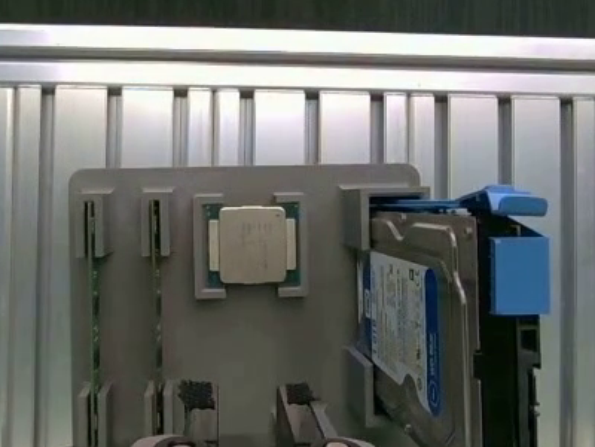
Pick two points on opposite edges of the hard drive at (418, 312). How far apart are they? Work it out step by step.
Actual span ~ 9.8 cm
Opposite edges: (416, 213), (421, 445)
Span in pixels = sqrt((421 - 416)**2 + (445 - 213)**2) = 232 px
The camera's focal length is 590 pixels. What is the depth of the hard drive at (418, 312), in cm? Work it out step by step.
Distance = focal length * actual span / span in pixels = 590 * 9.8 / 232 = 24.9 cm
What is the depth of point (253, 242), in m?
0.331
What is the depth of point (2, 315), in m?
0.348
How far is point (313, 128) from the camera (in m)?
0.359
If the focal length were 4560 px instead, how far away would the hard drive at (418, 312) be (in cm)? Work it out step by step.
Distance = focal length * actual span / span in pixels = 4560 * 9.8 / 232 = 192.6 cm
